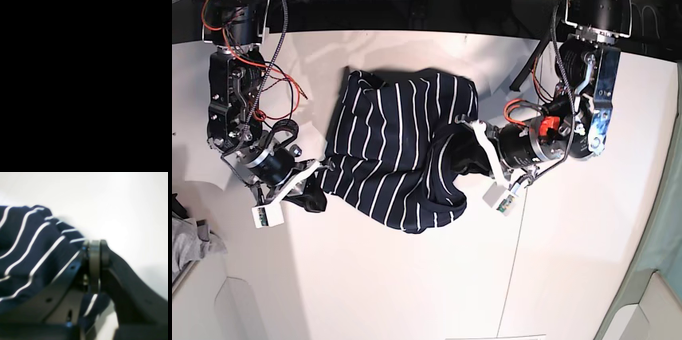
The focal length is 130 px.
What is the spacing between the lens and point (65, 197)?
27.5cm

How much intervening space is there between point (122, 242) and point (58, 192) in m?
0.190

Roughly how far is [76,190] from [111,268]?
0.792ft

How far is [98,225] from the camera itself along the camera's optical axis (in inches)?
8.64

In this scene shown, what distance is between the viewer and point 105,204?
229 millimetres

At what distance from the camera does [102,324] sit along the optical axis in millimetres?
160

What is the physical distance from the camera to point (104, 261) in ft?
0.293

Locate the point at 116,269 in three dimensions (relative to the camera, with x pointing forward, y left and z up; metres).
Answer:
(0.079, -0.021, -0.009)

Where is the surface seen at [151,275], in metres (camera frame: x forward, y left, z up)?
(0.161, -0.090, -0.026)

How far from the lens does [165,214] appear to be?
0.181 metres

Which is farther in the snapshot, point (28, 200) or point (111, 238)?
point (28, 200)

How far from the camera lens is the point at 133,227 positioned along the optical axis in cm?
19.4

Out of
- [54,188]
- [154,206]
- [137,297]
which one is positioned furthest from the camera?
[54,188]

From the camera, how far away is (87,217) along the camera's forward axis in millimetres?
234

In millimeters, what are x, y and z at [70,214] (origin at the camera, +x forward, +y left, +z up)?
(253, 26, 79)

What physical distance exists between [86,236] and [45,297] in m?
0.168

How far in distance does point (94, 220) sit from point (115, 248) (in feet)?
0.223

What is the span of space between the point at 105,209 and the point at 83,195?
0.211 ft

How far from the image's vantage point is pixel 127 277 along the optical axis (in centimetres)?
7.2

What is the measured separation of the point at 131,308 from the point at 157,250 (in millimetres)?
139

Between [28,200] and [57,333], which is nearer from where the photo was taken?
[57,333]

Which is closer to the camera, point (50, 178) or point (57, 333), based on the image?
point (57, 333)

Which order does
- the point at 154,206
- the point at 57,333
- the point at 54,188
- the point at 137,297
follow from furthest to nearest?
the point at 54,188 > the point at 154,206 > the point at 137,297 > the point at 57,333
